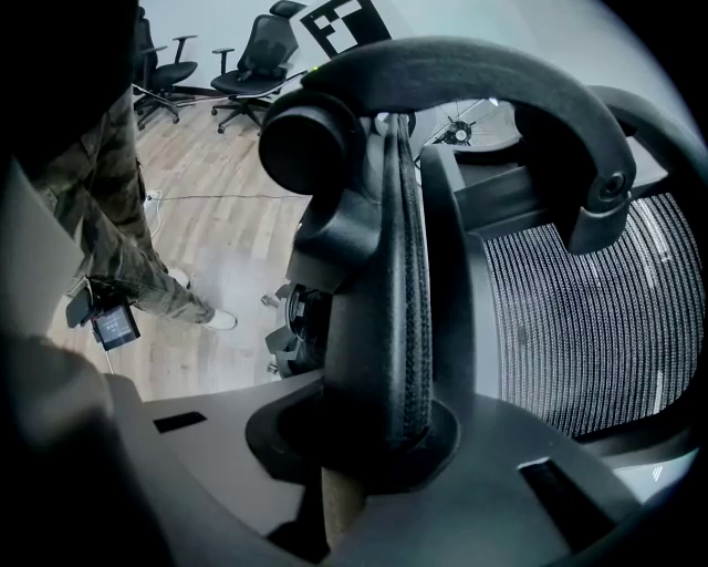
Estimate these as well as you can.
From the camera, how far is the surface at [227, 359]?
Approximately 71.7cm.
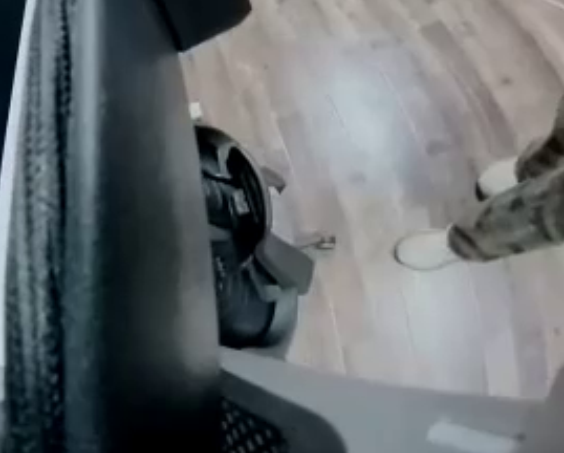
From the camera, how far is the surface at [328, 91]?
Approximately 110.2cm.
